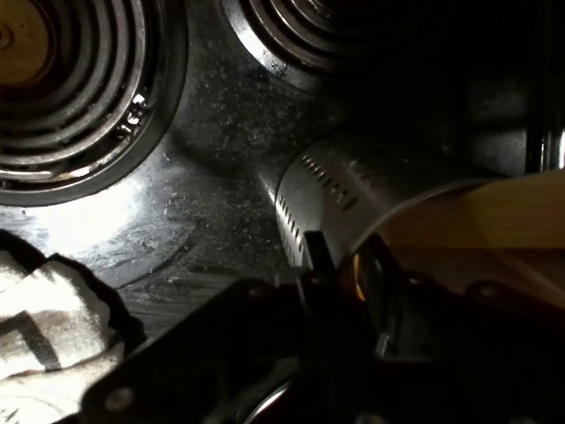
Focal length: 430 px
<question>How far is the crumpled white towel at x=58, y=318 from me, looking through this camera? In centimeters, please. Roughly is fine.</question>
<answer>30</answer>
<question>Find the depth of the coil burner at x=5, y=106. In centimeters, please. Roughly is fine.</question>
<answer>28</answer>
<question>Say which is nearer to the lens: point x=259, y=283 or point x=63, y=315.</question>
<answer>point x=259, y=283</answer>
<question>Need depth of point x=3, y=51 from the camera. In centimeters, please. Roughly is fine.</question>
<answer>27</answer>
<question>Seen from the camera, which is farther off, point x=158, y=41 or point x=208, y=248?</question>
<answer>point x=208, y=248</answer>
<question>How far into the scene is point x=298, y=86, counting from the camera? In centimeters, please. Roughly is fine.</question>
<answer>31</answer>
<question>Length of the straight line joining the crumpled white towel at x=58, y=318 and the coil burner at x=5, y=106? In centimeters, please. Roughly is fine.</question>
<answer>15</answer>
<question>How far does point x=3, y=51 sit from point x=229, y=407? In centimeters, please. Roughly is fine.</question>
<answer>28</answer>
